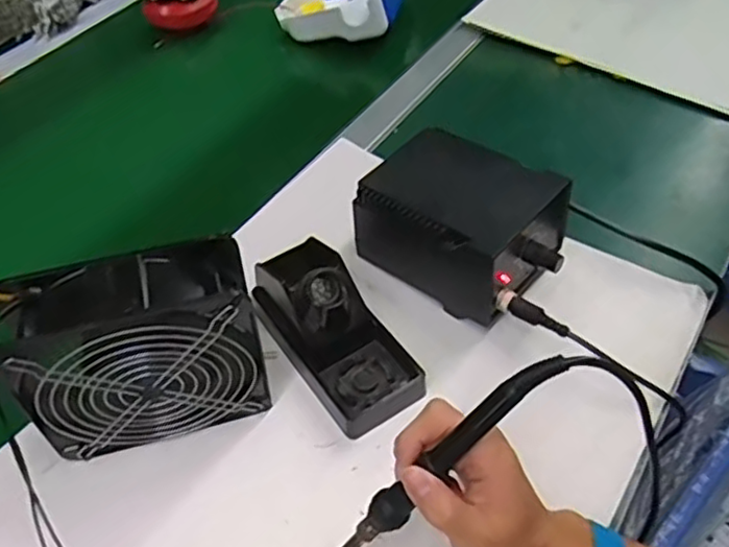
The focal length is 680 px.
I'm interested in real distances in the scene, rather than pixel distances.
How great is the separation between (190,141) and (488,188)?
41.2cm

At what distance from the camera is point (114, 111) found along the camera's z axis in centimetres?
77.2

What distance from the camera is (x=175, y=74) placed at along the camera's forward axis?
2.660 ft

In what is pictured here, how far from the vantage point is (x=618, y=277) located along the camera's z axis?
592mm

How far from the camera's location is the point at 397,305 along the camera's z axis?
0.58 meters

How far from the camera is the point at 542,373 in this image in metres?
0.34

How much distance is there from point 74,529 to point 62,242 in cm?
39.3

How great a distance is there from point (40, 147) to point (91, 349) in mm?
434

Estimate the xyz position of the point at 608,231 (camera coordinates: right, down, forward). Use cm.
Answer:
(21.0, -3.6, 59.2)

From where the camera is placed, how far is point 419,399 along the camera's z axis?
51.7 cm

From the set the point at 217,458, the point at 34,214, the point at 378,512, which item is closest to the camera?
the point at 378,512

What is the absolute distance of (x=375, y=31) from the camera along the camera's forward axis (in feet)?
2.56

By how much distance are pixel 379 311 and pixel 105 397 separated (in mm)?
232

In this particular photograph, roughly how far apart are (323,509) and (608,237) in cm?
33.3

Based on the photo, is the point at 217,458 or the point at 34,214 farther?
the point at 34,214

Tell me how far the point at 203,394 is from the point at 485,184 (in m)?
0.27

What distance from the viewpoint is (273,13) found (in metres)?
0.84

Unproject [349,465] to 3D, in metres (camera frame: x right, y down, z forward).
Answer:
(-0.010, 0.135, 0.483)

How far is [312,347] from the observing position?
0.51m

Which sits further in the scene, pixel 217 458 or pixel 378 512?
pixel 217 458

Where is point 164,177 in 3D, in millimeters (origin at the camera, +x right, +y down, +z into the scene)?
(-234, -111, 796)

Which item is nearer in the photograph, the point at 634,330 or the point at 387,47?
the point at 634,330

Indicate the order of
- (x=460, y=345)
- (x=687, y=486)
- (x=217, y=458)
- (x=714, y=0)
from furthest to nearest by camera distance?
(x=714, y=0) > (x=687, y=486) > (x=460, y=345) > (x=217, y=458)
